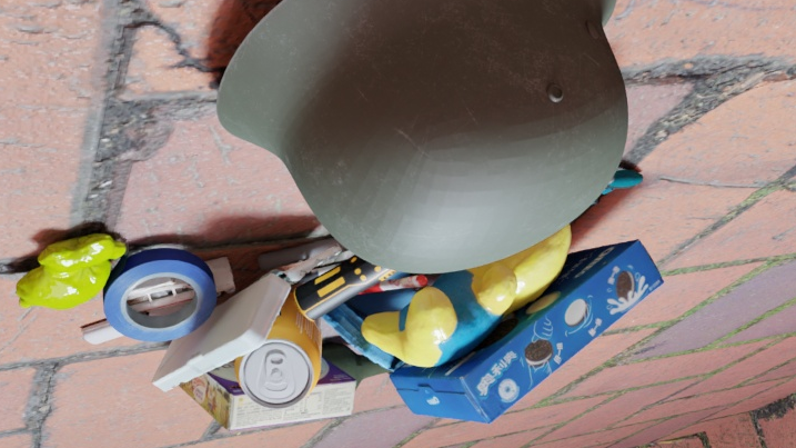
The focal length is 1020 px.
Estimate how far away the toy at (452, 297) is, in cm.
97.7
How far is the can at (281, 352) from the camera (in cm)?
97.6
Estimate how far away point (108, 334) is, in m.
0.982
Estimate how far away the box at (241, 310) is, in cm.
91.6
